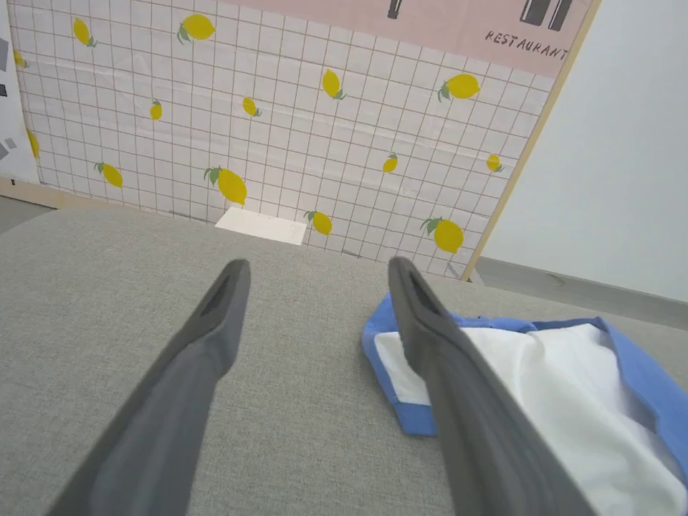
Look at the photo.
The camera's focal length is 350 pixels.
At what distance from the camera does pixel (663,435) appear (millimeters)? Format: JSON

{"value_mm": 206}

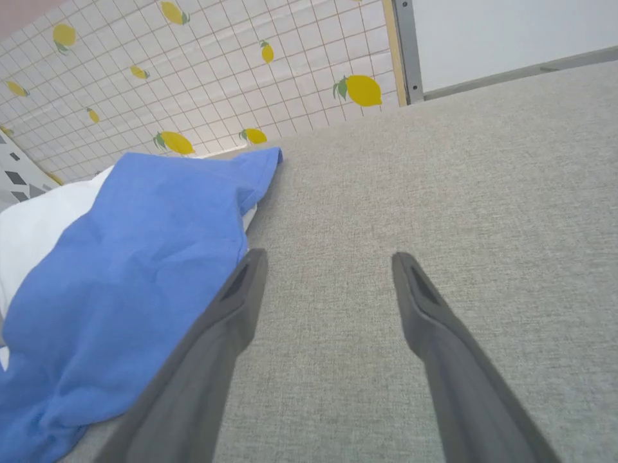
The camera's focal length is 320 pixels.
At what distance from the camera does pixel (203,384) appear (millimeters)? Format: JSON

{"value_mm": 66}

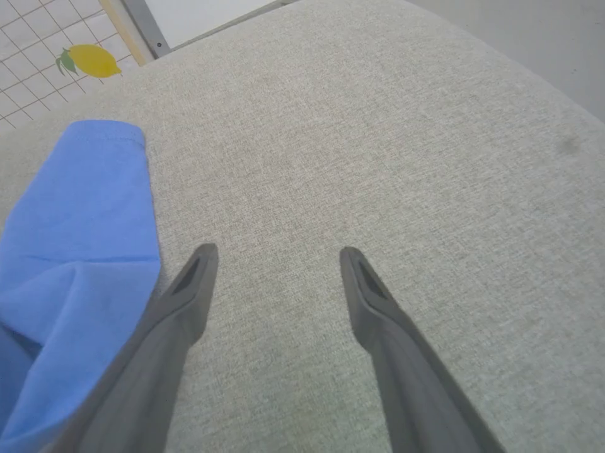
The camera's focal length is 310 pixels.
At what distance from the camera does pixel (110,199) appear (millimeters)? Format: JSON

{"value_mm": 173}

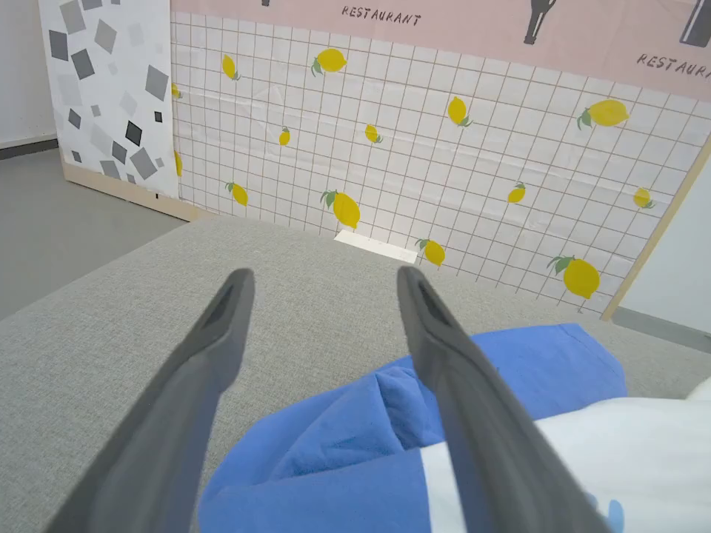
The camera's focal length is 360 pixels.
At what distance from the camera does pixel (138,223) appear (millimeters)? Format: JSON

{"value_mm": 1125}

